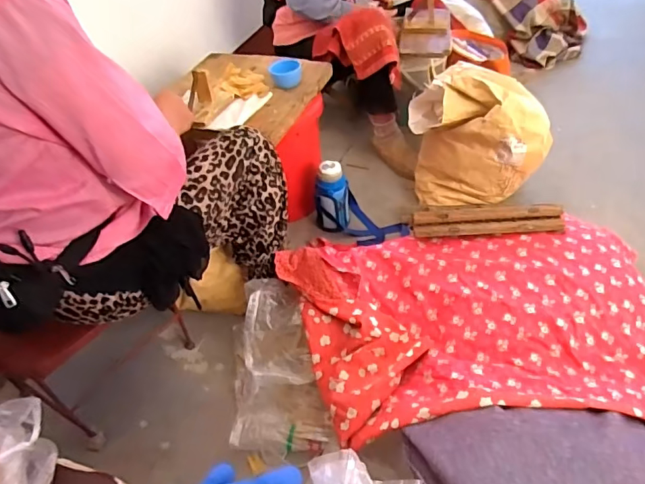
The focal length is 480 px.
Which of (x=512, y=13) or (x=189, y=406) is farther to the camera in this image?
(x=512, y=13)

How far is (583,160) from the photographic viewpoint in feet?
4.627

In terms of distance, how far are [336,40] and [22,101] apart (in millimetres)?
1015

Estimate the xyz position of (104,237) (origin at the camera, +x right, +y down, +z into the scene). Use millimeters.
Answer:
(-337, -7, 773)

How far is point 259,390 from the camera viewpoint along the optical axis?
1.056 meters

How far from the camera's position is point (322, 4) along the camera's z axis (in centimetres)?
155.1

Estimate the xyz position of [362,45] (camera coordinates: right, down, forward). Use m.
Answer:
(0.117, -0.564, 1.379)

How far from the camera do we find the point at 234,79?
125.2 centimetres

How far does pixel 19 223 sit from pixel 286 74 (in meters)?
0.720

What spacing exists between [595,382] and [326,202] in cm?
79.1

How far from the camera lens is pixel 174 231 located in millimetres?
834

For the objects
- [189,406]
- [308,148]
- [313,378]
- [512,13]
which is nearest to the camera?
[313,378]

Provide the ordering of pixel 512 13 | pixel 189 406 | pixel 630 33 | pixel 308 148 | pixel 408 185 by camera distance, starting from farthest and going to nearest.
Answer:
pixel 630 33 → pixel 512 13 → pixel 408 185 → pixel 308 148 → pixel 189 406

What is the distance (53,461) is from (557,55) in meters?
2.280

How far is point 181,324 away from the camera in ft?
3.809

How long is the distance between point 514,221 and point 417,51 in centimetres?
73.7

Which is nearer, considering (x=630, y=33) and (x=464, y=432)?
(x=464, y=432)

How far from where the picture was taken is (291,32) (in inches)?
65.72

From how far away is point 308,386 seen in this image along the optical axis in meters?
1.012

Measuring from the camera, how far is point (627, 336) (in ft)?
2.797

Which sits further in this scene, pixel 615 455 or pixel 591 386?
pixel 591 386

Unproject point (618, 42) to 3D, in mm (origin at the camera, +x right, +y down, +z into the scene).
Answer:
(1405, -946, 2208)

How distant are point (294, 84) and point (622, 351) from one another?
3.011ft
